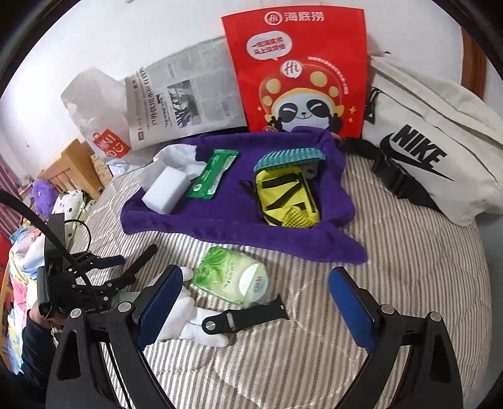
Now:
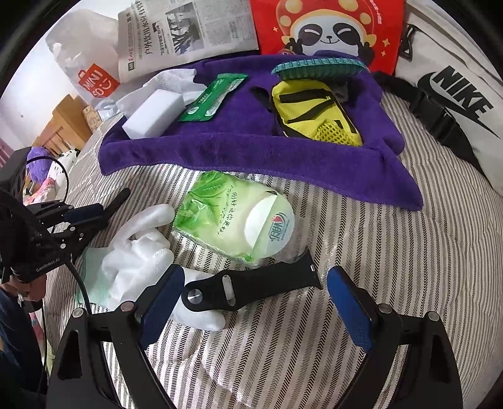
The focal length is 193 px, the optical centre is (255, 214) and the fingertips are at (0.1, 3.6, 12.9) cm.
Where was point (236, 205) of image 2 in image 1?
[233, 271]
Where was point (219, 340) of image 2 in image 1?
[225, 353]
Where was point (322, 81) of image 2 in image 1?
[294, 166]
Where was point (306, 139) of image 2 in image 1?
[277, 225]
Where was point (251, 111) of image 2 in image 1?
[242, 192]
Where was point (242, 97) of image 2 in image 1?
[235, 178]
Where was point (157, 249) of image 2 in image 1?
[183, 297]
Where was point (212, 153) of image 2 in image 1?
[215, 232]
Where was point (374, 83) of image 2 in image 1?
[339, 155]
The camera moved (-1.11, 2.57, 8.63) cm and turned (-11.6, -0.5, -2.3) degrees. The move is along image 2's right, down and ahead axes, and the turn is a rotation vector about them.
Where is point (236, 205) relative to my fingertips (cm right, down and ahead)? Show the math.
Match in image 1: (233, 271)
Lens distortion: small
Corrected for the turn = (233, 271) rotated by (11.6, 0.5, 2.3) degrees = (234, 230)
Disparity in y = 230 - 205 = 25 px
Pixels from centre = 230 - 214 = 16 px
Depth = (focal length * move down - pixels from centre * move ahead) / disparity = (193 * 2.57 - 16 * 8.63) / 25 = (496.01 - 138.08) / 25 = 357.93 / 25 = 14.3 cm
Right of the camera = (x - centre x) * depth / focal length = (236 - 255) * 14.3 / 193 = -1.4 cm
Down from the camera = (y - centre y) * depth / focal length = (205 - 214) * 14.3 / 193 = -0.7 cm
From the fingertips = (right, down, depth) - fingertips = (-1.4, -0.7, 14.3) - (0.1, 3.6, 12.9) = (-1.5, -4.3, 1.4) cm
Between the fingers? no
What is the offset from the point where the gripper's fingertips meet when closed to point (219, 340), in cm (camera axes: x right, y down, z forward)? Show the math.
Match in image 1: (225, 353)
Lens distortion: too large to triangulate
Estimated depth ≈ 11.5 cm
Right of the camera ≈ -2.6 cm
Down from the camera ≈ 9.1 cm
From the fingertips = (right, down, depth) - fingertips = (-2.6, 9.1, 11.5) - (0.1, 3.6, 12.9) = (-2.7, 5.5, -1.4) cm
Between the fingers? no
